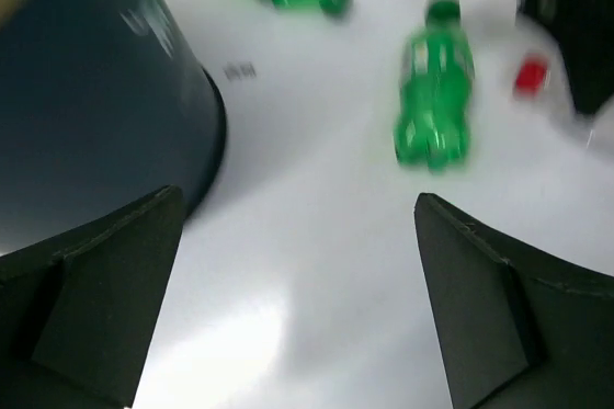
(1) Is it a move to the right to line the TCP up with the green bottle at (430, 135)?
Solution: Yes
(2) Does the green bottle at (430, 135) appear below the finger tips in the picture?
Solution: No
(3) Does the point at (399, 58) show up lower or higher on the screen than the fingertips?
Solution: Higher
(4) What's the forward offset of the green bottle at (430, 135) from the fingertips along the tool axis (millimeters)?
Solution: 139 millimeters
